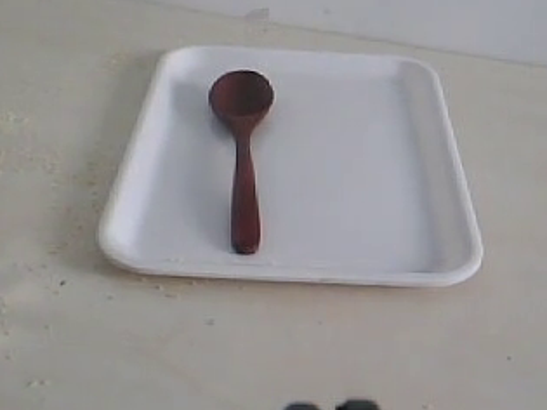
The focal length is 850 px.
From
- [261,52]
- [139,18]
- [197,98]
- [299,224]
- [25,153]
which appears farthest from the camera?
[139,18]

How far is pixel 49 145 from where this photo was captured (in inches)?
20.59

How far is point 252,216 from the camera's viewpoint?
1.495ft

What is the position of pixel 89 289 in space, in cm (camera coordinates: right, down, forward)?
(-8.7, 4.0, 41.5)

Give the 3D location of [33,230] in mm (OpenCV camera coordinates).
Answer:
(-123, 13, 452)

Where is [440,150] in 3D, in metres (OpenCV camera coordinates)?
(0.102, -0.033, 0.517)

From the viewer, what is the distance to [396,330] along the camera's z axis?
1.296 feet

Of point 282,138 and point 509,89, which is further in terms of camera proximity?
point 509,89

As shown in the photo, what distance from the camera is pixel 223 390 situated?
1.191 feet

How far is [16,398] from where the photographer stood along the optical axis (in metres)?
0.36

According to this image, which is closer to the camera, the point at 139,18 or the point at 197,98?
the point at 197,98

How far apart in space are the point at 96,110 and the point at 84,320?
0.20 m

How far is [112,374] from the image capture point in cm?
37.0

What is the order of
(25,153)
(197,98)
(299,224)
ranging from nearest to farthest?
1. (299,224)
2. (25,153)
3. (197,98)

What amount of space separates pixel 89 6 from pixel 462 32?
29.5 cm

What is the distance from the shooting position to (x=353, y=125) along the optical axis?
1.811 feet

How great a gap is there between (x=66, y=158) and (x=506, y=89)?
306mm

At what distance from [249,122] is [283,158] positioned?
0.03m

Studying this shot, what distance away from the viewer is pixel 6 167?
0.50 metres

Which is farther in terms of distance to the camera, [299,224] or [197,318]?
[299,224]

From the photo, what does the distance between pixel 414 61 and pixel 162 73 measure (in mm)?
176

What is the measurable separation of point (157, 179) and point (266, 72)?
15.5 cm

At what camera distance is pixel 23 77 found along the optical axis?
594 millimetres
